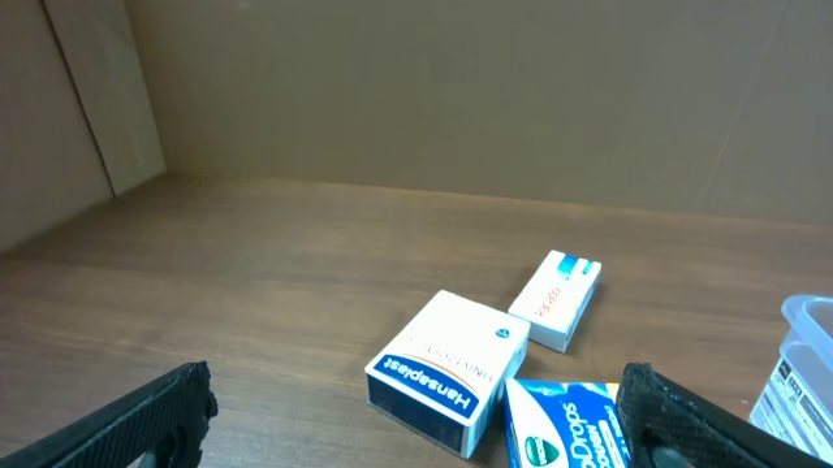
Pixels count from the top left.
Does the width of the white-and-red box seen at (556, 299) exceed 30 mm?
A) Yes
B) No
A) Yes

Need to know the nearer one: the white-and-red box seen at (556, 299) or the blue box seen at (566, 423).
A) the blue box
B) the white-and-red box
A) the blue box

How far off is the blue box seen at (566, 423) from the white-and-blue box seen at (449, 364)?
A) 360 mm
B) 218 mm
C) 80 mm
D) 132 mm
C) 80 mm

